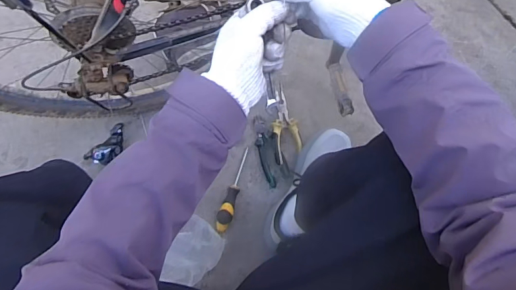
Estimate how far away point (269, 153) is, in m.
0.946
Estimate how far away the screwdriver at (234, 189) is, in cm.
92.9
